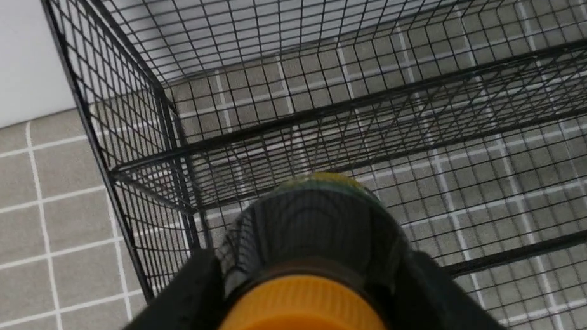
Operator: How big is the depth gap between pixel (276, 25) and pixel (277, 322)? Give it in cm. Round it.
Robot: 28
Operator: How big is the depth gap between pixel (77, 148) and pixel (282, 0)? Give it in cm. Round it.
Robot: 9
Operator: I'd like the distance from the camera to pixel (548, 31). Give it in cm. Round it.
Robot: 42
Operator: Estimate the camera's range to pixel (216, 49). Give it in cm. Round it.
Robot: 38
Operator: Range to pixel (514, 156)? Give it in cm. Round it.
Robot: 41
